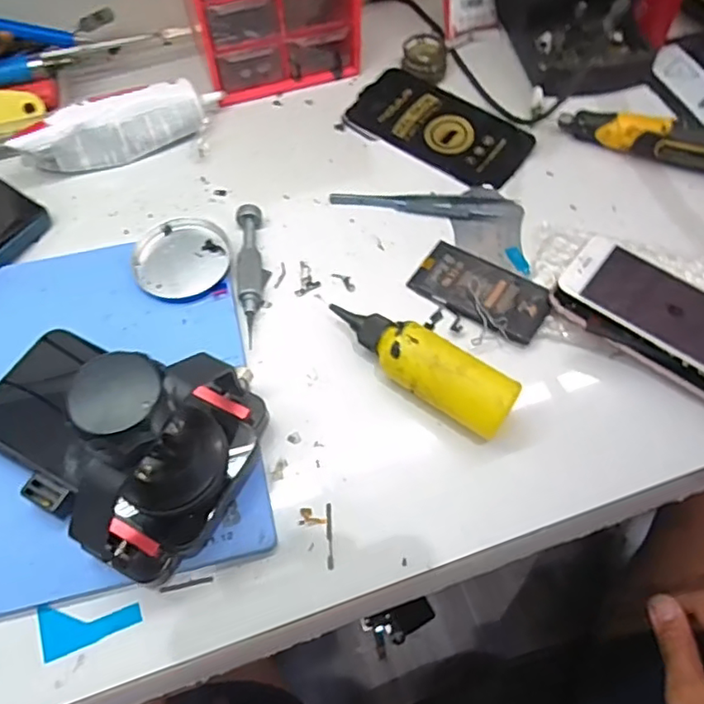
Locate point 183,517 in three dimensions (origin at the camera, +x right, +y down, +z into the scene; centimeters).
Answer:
(-8.2, 8.0, 28.7)

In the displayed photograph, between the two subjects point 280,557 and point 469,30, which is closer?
point 280,557

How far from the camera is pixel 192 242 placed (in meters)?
0.397

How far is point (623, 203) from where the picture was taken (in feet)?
1.404

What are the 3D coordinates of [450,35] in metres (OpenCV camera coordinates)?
(0.084, -0.270, 0.504)

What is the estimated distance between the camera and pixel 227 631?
0.293m

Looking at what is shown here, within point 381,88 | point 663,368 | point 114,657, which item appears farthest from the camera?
point 381,88

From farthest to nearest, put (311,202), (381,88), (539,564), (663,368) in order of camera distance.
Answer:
1. (539,564)
2. (381,88)
3. (311,202)
4. (663,368)

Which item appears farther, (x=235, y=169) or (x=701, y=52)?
(x=701, y=52)

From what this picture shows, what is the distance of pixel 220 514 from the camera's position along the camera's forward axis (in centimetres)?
31.2

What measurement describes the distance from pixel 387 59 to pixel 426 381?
321mm

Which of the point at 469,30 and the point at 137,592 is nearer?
the point at 137,592

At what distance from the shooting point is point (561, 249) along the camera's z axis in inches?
15.67

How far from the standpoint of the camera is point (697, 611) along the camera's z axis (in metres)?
0.388

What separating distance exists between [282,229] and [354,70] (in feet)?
0.581

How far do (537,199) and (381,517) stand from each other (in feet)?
0.851

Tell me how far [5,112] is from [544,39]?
43.4 cm

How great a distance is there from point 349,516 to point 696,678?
0.239 meters

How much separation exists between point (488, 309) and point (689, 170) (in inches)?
8.12

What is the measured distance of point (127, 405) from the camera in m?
0.226

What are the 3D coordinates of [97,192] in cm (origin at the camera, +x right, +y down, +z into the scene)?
(-18.9, -11.9, 43.8)

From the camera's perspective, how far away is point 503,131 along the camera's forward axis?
460 mm

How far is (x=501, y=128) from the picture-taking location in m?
0.462
